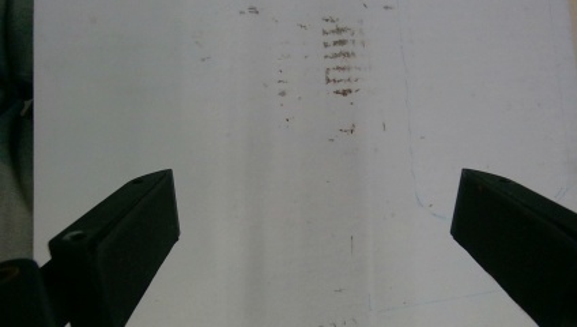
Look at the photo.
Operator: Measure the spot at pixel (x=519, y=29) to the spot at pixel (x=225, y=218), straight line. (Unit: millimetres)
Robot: Approximately 345 millimetres
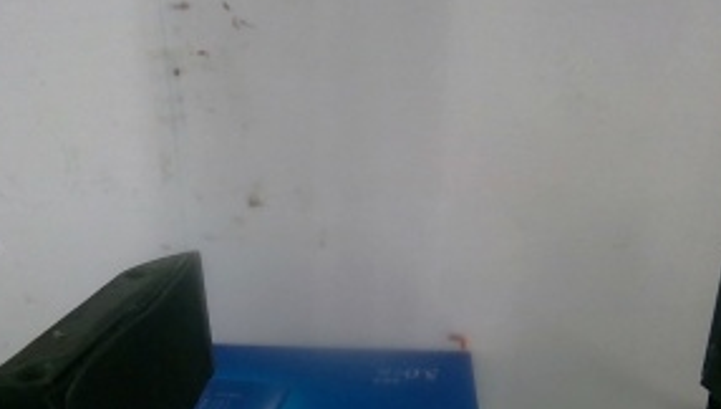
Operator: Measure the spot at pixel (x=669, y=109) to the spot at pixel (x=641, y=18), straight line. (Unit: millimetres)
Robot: Approximately 47 millimetres
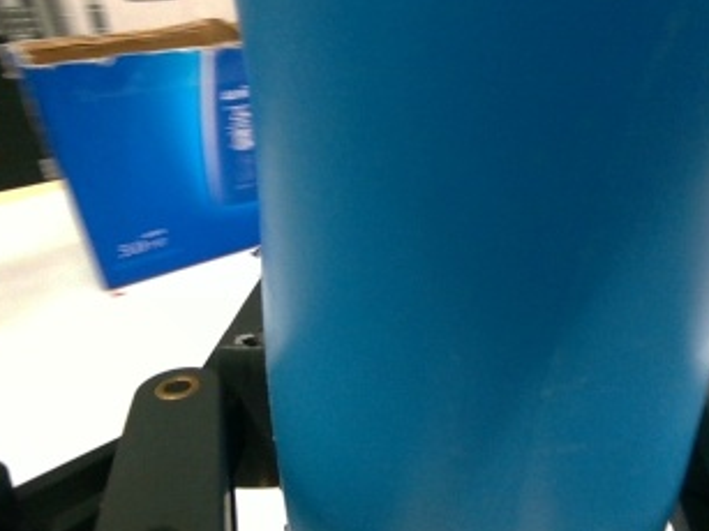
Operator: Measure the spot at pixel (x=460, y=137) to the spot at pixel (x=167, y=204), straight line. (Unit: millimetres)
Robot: Approximately 376 millimetres
